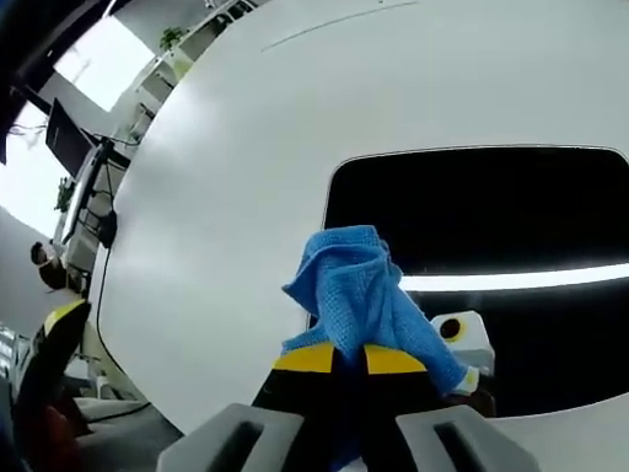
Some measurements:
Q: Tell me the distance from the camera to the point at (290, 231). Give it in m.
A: 0.19
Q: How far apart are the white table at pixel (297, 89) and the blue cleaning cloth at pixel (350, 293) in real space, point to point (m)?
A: 0.25
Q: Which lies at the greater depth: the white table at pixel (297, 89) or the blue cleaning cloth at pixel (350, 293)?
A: white table
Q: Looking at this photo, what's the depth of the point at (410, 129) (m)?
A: 0.17
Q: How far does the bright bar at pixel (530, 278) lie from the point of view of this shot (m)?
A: 0.10
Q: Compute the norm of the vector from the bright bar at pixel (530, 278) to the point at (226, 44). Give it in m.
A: 0.87
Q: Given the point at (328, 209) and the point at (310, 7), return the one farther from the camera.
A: point at (310, 7)
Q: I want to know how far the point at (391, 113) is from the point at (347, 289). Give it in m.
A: 0.15
